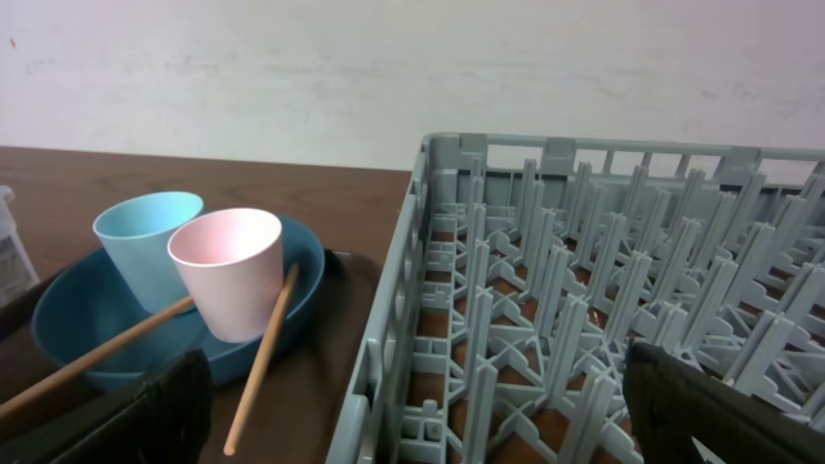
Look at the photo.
**Question:** what sideways move puts the gripper in line with the cup at pixel (227, 245)?
Options: right: 144 mm | left: 144 mm
**Answer:** left: 144 mm

**Question:** Let me know the depth of the cup at pixel (227, 245).
Options: 180 mm | 99 mm | 328 mm
**Answer:** 328 mm

